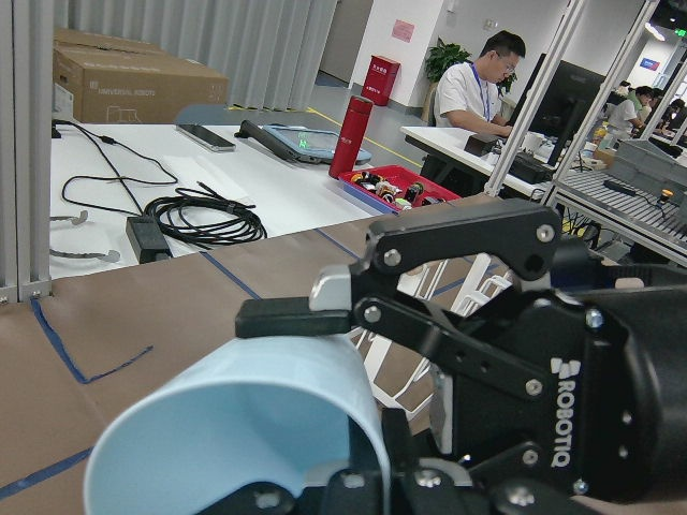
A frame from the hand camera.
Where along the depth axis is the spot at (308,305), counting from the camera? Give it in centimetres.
Maybe 16.3 centimetres.
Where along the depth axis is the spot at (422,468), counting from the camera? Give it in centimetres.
Maybe 11.8 centimetres.
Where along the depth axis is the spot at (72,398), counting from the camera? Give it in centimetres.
Maybe 45.2 centimetres.
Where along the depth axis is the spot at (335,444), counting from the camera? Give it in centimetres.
Maybe 18.0 centimetres.
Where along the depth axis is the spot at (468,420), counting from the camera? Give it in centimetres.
Maybe 16.6 centimetres.
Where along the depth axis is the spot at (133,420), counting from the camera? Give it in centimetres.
Maybe 14.9 centimetres.
